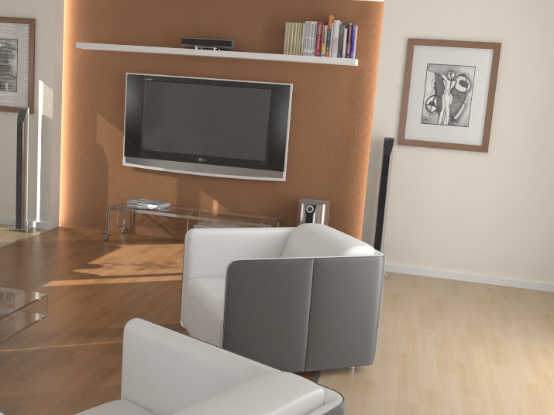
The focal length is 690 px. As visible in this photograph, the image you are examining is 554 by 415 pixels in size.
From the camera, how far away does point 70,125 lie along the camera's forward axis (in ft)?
22.0

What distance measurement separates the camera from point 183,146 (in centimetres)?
642

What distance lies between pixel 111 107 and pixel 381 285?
12.8 ft

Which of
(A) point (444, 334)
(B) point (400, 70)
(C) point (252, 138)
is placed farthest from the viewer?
(C) point (252, 138)

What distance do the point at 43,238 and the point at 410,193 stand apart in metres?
3.33

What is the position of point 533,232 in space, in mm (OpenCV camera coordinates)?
(2123, 208, 5746)

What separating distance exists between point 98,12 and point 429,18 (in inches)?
121

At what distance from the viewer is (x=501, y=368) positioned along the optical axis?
3985mm

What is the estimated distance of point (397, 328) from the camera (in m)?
4.53

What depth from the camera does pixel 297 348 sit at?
11.6ft

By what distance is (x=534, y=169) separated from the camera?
18.6 ft

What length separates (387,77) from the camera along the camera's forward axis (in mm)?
5798

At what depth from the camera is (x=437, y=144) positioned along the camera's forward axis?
5.77 metres

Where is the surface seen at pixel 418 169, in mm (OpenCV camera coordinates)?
(1195, -325, 5859)

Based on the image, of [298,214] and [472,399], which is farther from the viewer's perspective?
[298,214]

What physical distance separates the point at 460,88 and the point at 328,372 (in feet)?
9.78

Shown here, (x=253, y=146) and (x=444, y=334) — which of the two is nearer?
(x=444, y=334)

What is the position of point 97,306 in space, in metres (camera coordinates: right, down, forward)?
(-1.18, 0.65, 4.49)

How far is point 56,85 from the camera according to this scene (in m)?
6.49

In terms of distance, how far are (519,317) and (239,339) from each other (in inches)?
99.2

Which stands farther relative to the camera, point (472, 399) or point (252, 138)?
point (252, 138)

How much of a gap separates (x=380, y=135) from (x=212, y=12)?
1.92m

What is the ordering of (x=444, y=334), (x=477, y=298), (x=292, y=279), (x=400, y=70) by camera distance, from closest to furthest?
(x=292, y=279) < (x=444, y=334) < (x=477, y=298) < (x=400, y=70)
